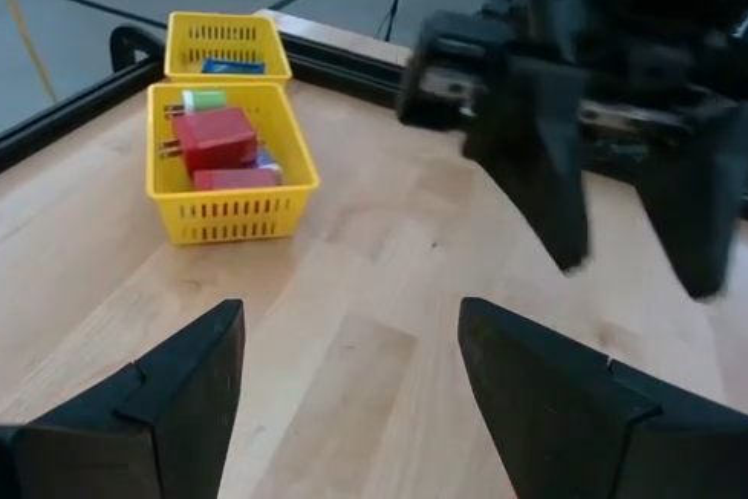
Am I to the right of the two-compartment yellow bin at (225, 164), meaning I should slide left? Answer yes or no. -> Yes.
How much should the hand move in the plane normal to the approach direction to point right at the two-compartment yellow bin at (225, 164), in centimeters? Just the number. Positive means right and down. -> (-6.9, 2.6)
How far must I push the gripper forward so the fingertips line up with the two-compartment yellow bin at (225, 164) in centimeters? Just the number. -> 26.7
